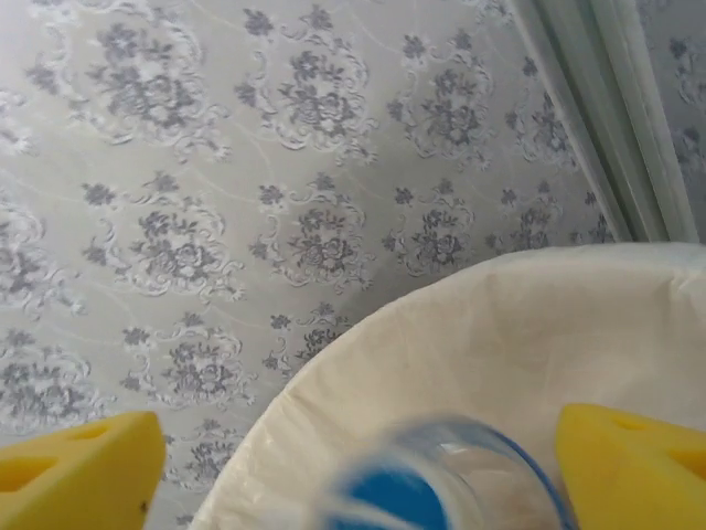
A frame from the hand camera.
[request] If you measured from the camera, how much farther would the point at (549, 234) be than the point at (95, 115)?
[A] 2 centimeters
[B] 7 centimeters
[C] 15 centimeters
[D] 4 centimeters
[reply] [C] 15 centimeters
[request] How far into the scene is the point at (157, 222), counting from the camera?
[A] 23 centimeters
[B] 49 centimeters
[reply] [A] 23 centimeters
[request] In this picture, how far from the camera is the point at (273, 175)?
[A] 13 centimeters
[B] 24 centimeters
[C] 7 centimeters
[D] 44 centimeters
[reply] [B] 24 centimeters
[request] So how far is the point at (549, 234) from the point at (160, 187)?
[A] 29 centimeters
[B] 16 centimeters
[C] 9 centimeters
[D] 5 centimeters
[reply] [A] 29 centimeters
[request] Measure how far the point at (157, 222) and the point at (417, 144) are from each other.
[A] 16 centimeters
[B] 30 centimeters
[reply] [A] 16 centimeters
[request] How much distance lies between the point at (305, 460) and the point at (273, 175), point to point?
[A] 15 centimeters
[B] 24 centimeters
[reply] [A] 15 centimeters
